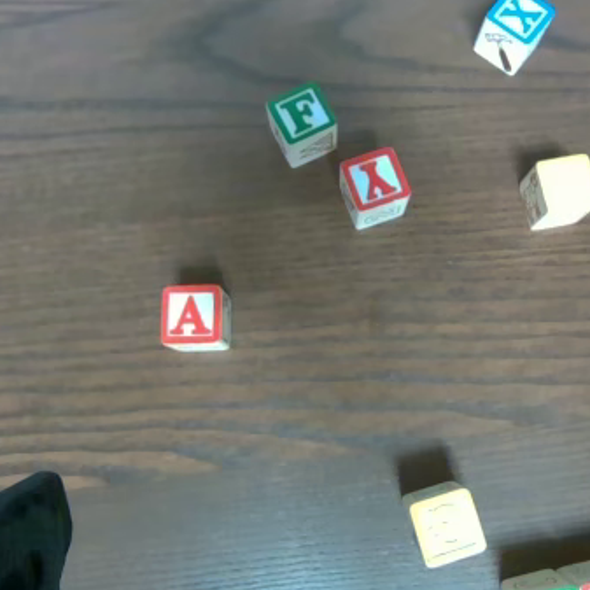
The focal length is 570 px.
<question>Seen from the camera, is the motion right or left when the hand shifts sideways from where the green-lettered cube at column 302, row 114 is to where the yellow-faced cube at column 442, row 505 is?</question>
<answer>Right.</answer>
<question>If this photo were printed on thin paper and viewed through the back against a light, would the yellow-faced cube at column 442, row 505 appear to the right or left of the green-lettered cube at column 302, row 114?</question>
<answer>Left.</answer>
